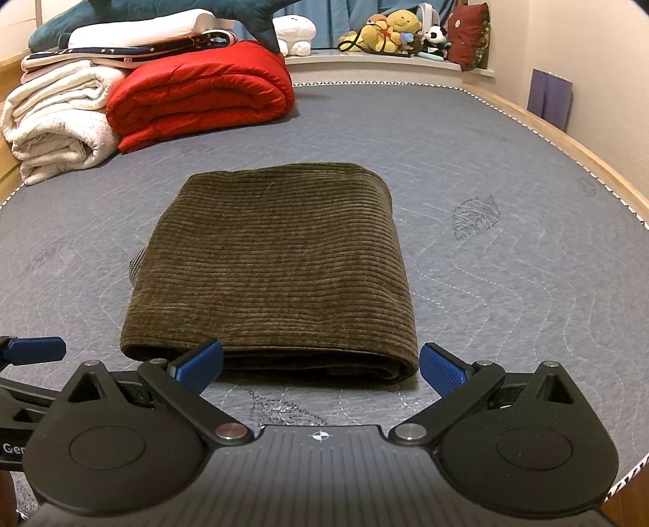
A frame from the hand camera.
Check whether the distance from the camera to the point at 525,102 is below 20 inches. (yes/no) no
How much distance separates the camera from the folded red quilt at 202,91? approx. 26.6 inches
